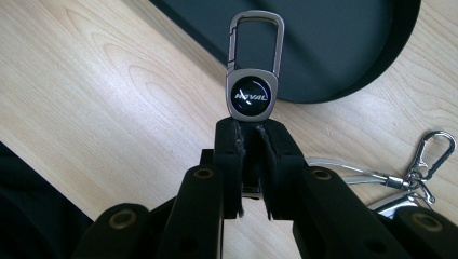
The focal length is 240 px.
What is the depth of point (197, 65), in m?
0.208
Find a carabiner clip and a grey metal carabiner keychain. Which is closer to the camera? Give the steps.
Carabiner clip: at (414, 175), depth ≈ 20.5 cm
Grey metal carabiner keychain: at (256, 90), depth ≈ 8.5 cm
Comparison: 8.5 < 20.5
Answer: grey metal carabiner keychain
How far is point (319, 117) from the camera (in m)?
0.207
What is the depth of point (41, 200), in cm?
23.4
